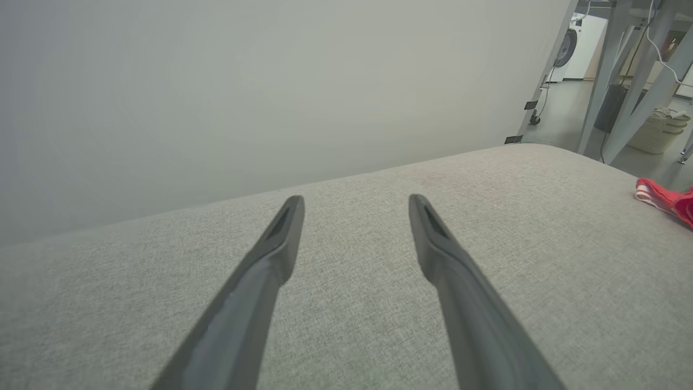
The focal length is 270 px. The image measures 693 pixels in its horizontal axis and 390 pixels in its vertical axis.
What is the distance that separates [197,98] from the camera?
0.360m

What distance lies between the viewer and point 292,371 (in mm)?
134

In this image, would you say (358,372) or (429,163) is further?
(429,163)

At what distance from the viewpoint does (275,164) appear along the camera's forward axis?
465 millimetres

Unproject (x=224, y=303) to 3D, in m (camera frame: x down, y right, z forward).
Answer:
(0.028, -0.028, 0.061)

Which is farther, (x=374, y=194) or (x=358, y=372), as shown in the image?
(x=374, y=194)

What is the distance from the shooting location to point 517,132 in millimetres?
690

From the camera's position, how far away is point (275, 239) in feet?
0.260

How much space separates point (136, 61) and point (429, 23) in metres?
0.432

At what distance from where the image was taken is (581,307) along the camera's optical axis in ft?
0.583

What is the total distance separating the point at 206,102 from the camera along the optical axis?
366 mm

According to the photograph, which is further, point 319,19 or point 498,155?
point 498,155

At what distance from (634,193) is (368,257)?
1.322 ft

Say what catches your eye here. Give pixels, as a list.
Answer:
- garment (673,201)

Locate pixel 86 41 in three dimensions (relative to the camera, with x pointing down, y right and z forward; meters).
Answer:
(-0.167, -0.301, 0.288)

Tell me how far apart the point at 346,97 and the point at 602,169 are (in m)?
0.433

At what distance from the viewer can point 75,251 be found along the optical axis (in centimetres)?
20.0

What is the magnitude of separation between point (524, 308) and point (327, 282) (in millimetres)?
135
